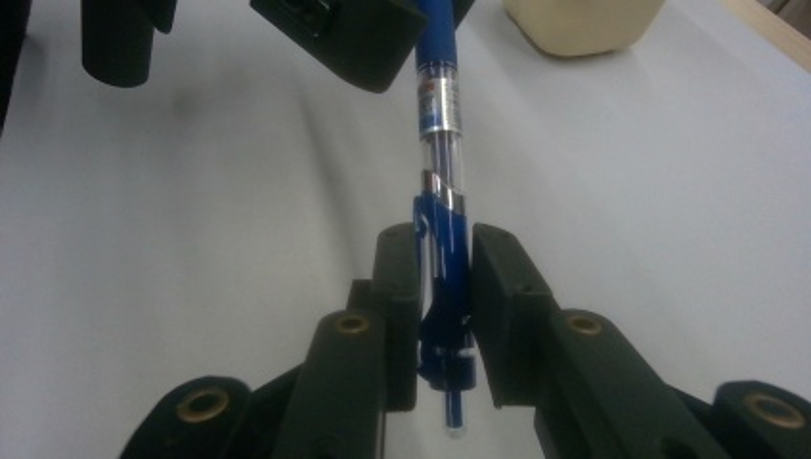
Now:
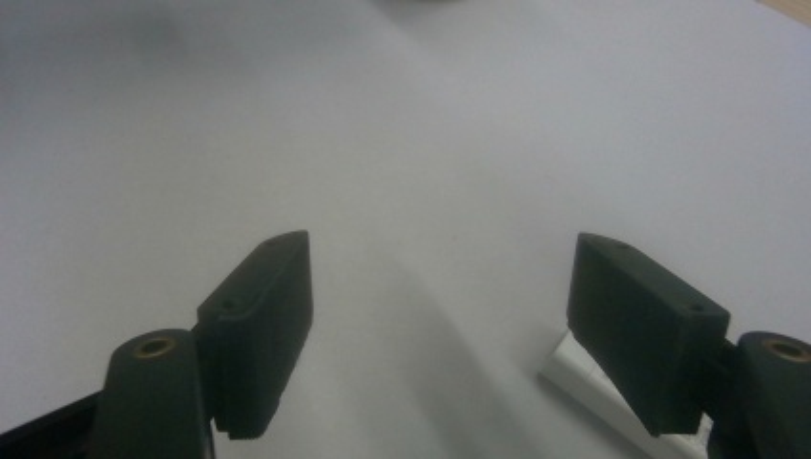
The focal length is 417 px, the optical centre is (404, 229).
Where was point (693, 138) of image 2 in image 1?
[789, 266]
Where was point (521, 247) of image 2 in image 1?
hidden
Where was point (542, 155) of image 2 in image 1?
[630, 248]
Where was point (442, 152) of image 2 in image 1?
[533, 220]
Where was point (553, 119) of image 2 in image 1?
[647, 212]
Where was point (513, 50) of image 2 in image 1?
[618, 130]
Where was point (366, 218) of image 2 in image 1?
hidden
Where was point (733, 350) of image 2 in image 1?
on the gripper
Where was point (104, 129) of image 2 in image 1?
[224, 123]
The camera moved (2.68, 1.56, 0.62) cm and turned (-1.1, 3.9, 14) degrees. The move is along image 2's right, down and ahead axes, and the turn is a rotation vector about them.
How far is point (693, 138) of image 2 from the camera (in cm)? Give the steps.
Match in image 1: (789, 266)
Lens distortion: small
With the camera's turn undone = (789, 266) rotated by (1.1, -3.9, -14) degrees = (737, 171)
Shift in x = 737 - 693 = 44 px
Pixels from centre = 737 - 404 = 333 px
Depth = (focal length * move right - pixels from centre * move ahead) / shift = (417 * 2.68 - 333 * 0.62) / 44 = (1117.56 - 206.46) / 44 = 911.1 / 44 = 20.7 cm
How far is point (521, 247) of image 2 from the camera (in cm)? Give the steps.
Match in image 1: hidden, so can't triangulate
Depth by eye ≈ 17.0 cm
